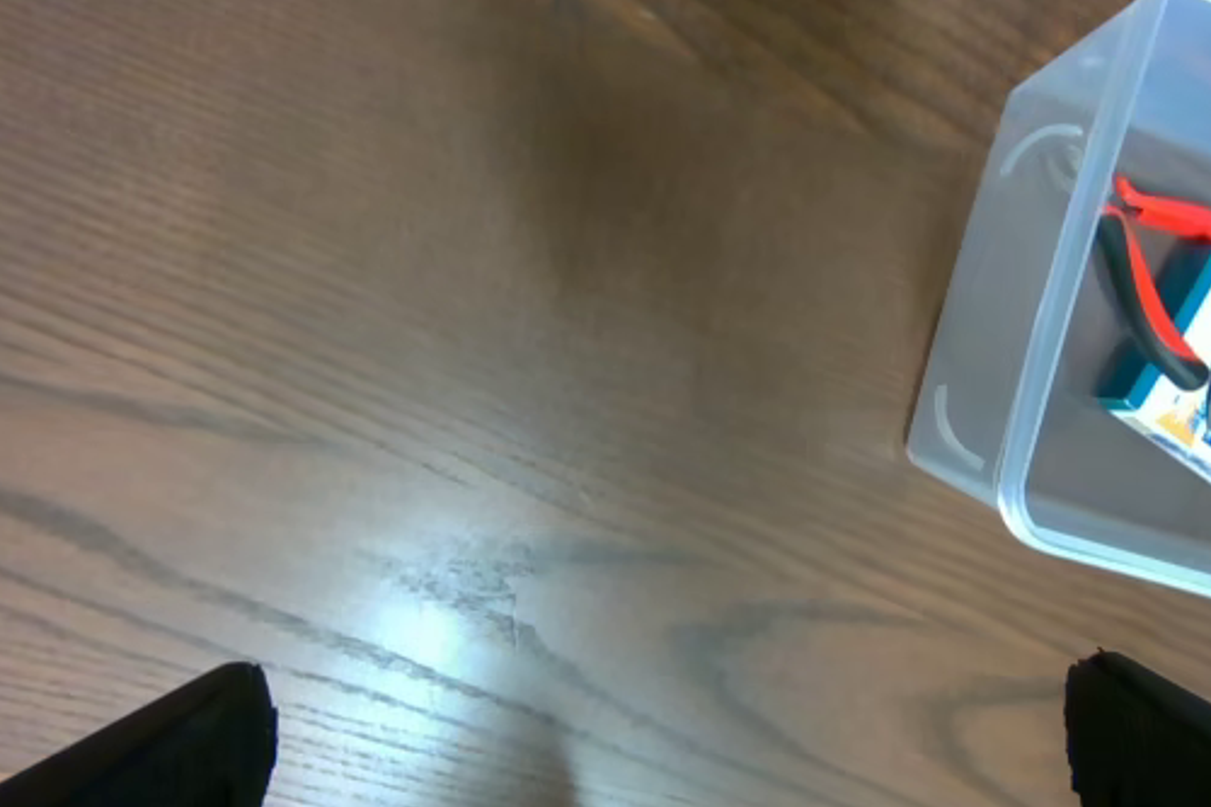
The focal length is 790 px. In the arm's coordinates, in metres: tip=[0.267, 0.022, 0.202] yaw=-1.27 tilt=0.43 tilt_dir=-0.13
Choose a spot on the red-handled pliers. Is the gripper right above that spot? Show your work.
Red-handled pliers: pixel (1161, 212)
Going straight down, the gripper lands at: (592, 466)
Offset right in the picture ~ 0.234 m
Offset up in the picture ~ 0.104 m
Picture right, in the arm's axes = (cos(yaw), sin(yaw)) = (cos(-1.27), sin(-1.27)) = (0.296, -0.955)
Picture up, in the arm's axes = (-sin(yaw), cos(yaw)) = (0.955, 0.296)
Move = offset right * picture right + offset up * picture up = 0.234 * (0.296, -0.955) + 0.104 * (0.955, 0.296) = (0.169, -0.193) m
Goal = tip + move = (0.267, 0.022) + (0.169, -0.193) = (0.436, -0.171) m
Length of the move = sqrt(0.169**2 + (-0.193)**2) = 0.257 m
Lined up (within 0.02 m)? 0.257 >= 0.02, so no
